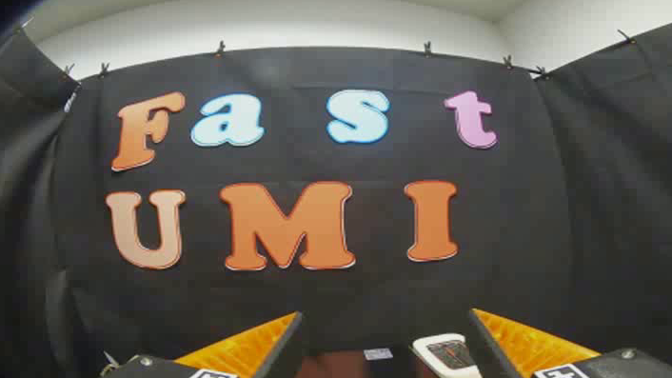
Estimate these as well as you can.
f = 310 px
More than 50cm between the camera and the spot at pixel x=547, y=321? Yes.
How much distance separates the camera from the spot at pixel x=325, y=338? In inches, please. 33.6in.
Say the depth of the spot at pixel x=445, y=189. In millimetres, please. 961mm.
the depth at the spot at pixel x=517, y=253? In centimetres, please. 93.8cm.
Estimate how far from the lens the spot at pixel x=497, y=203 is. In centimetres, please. 96.8cm.
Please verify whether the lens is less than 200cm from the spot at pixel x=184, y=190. Yes.
